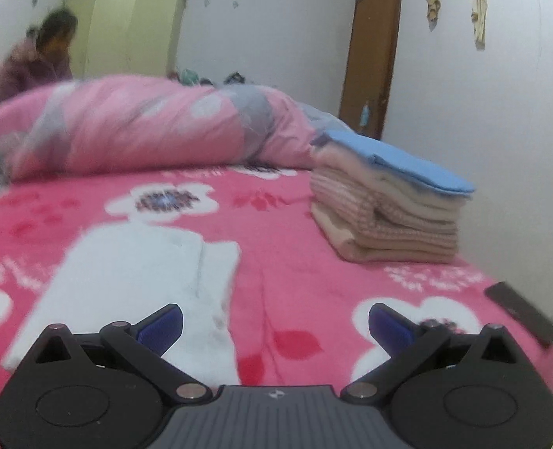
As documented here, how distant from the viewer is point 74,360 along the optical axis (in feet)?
0.188

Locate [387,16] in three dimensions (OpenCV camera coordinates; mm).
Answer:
(820, -1555, 1668)

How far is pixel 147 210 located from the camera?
538 millimetres

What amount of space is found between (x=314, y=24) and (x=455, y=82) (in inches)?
63.92

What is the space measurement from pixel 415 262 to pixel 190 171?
0.606m

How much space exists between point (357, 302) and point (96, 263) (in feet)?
1.053

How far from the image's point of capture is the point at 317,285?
36.4 cm

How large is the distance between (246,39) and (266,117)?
192.7 centimetres

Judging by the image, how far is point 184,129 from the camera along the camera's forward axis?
73.1cm

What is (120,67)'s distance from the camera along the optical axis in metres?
1.635

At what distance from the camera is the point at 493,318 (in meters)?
0.309

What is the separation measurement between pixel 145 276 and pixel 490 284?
52.4 centimetres

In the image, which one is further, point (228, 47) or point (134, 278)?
point (228, 47)

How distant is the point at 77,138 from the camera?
0.623 m

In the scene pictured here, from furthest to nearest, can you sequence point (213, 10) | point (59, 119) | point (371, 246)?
point (213, 10) > point (59, 119) > point (371, 246)

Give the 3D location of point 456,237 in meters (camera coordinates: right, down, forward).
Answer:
(0.303, 0.018, 0.430)

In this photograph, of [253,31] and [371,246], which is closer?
[371,246]

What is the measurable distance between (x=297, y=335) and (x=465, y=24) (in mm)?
1738

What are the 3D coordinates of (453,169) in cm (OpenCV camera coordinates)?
(89.7, -29.1, 128.1)

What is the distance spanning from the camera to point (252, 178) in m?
0.788

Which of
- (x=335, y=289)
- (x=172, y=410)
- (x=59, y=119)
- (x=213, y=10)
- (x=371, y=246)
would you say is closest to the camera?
(x=172, y=410)

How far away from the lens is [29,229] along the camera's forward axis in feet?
1.308

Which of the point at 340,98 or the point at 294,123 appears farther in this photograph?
the point at 340,98
